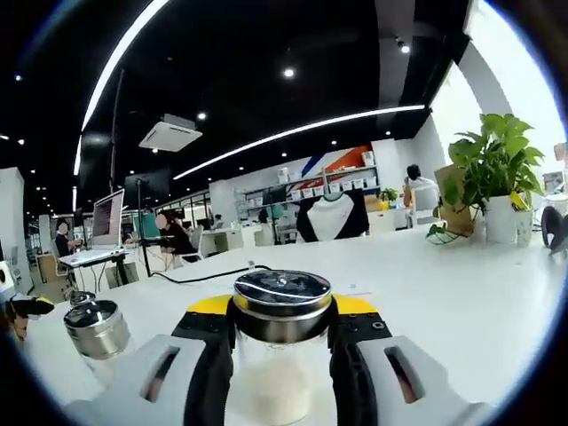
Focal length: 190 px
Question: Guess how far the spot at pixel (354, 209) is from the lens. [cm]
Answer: 94.9

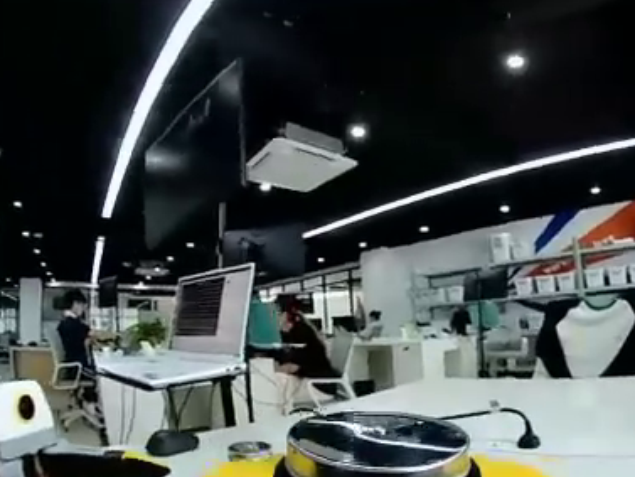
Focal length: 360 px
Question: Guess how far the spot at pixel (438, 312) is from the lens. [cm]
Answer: 535.8

